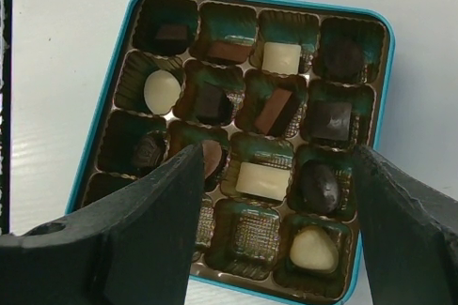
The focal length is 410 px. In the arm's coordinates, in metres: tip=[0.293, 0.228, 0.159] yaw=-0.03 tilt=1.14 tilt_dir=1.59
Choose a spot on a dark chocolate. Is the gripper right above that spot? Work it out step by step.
Dark chocolate: at (320, 189)
Spot straight below the gripper: (297, 177)
Gap right in the picture ≈ 0.014 m
Gap up in the picture ≈ -0.007 m
Picture right, in the arm's axes = (cos(yaw), sin(yaw)) = (cos(-0.03), sin(-0.03)) = (1.000, -0.030)
Picture up, in the arm's axes = (-sin(yaw), cos(yaw)) = (0.030, 1.000)
Move = gap right × picture right + gap up × picture up = 0.014 × (1.000, -0.030) + (-0.007) × (0.030, 1.000) = (0.014, -0.007) m
Target = tip + move = (0.293, 0.228) + (0.014, -0.007) = (0.307, 0.221) m
Distance to move = √(0.014² + (-0.007)²) = 0.016 m
Lined up (within 0.02 m)? 0.016 < 0.02, so yes
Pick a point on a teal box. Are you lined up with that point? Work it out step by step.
Teal box: at (184, 22)
Spot straight below the gripper: (297, 177)
Gap right in the picture ≈ -0.082 m
Gap up in the picture ≈ 0.114 m
Picture right, in the arm's axes = (cos(yaw), sin(yaw)) = (cos(-0.03), sin(-0.03)) = (1.000, -0.030)
Picture up, in the arm's axes = (-sin(yaw), cos(yaw)) = (0.030, 1.000)
Move = gap right × picture right + gap up × picture up = -0.082 × (1.000, -0.030) + 0.114 × (0.030, 1.000) = (-0.079, 0.116) m
Target = tip + move = (0.293, 0.228) + (-0.079, 0.116) = (0.214, 0.344) m
Distance to move = √((-0.079)² + 0.116²) = 0.140 m
Lined up (within 0.02 m)? 0.140 ≥ 0.02, so no
